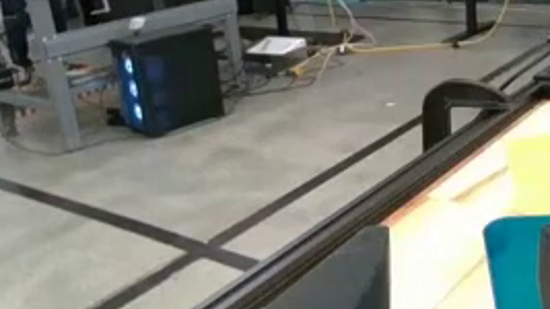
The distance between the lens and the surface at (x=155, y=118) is 3.42 meters.
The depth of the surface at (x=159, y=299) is 2.00 meters.
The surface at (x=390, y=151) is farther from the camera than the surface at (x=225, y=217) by 0.37 meters.
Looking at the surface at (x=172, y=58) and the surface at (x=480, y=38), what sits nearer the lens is the surface at (x=172, y=58).
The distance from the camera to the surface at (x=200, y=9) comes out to 3.45 meters.
